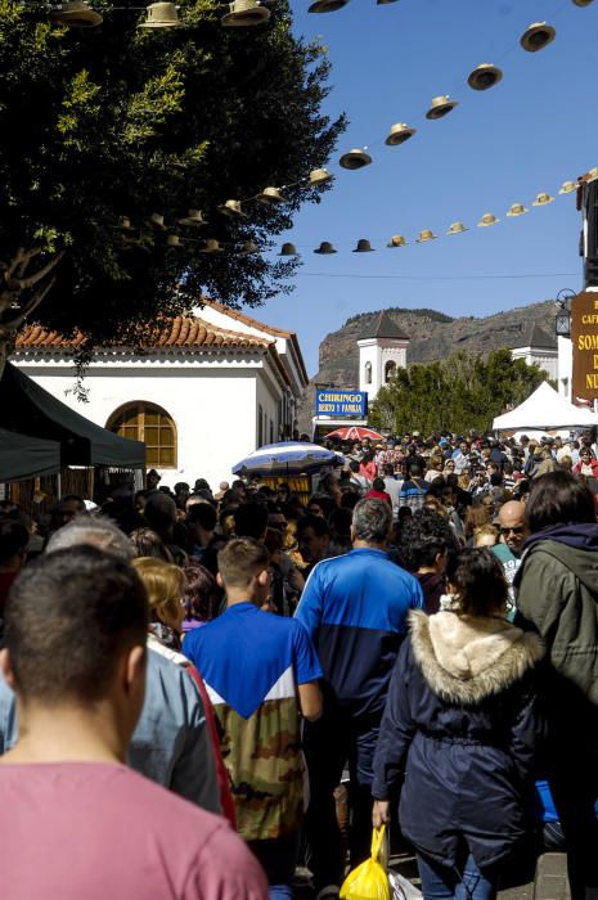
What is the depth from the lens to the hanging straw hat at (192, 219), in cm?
1132.8
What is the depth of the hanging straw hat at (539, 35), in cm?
899.2
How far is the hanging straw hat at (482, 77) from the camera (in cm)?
960.9
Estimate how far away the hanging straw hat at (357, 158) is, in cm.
1098.4
